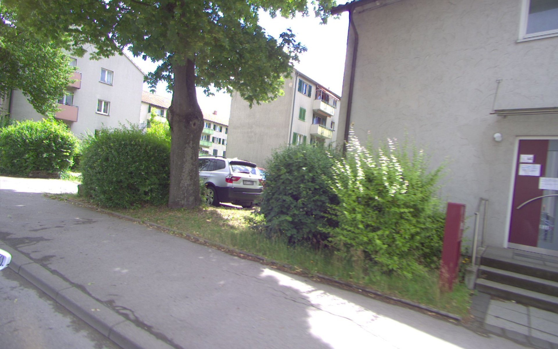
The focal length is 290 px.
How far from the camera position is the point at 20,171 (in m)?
13.3

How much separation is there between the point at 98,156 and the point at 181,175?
2.13 meters

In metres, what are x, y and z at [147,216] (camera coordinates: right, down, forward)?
(-3.11, 0.77, 6.71)

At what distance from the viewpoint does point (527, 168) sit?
220 inches

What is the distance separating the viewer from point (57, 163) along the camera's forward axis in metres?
14.2

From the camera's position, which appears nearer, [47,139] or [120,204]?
[120,204]

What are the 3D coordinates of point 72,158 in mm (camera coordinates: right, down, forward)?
(-11005, -1215, 15184)

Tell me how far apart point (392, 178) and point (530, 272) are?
2511 mm

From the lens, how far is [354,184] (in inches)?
180

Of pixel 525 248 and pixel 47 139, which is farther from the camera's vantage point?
pixel 47 139

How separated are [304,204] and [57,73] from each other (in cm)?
1875

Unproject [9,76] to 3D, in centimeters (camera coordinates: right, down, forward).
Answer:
(-1748, -653, 1849)

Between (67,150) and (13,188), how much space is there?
5683 mm

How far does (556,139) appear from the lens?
5.33m

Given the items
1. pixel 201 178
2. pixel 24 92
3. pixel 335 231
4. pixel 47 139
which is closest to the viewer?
pixel 335 231

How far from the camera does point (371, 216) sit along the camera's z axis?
4259 millimetres

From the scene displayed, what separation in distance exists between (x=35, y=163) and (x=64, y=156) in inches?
56.4

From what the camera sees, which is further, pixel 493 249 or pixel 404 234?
pixel 493 249

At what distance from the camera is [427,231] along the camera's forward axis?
4515mm

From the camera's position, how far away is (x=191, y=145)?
24.4 feet

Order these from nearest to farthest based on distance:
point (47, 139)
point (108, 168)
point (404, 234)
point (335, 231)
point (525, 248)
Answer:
point (404, 234)
point (335, 231)
point (525, 248)
point (108, 168)
point (47, 139)

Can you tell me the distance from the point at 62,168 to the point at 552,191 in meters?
18.9

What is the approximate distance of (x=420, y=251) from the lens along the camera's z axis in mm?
5170
